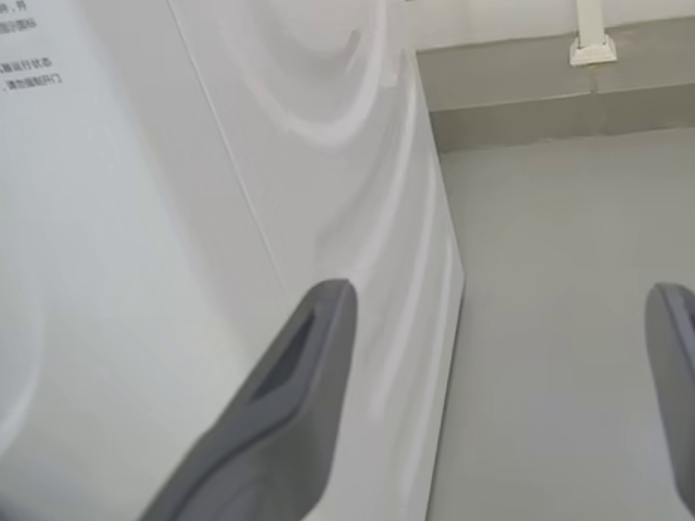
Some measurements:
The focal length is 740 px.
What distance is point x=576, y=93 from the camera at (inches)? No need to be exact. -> ~42 in.
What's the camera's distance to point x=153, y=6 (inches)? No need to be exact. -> ~12 in.
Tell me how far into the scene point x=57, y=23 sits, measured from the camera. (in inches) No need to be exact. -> ~11 in.
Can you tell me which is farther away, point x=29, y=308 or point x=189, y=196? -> Point x=29, y=308.
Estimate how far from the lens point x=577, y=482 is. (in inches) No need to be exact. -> ~24 in.
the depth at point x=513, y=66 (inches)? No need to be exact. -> ~48 in.
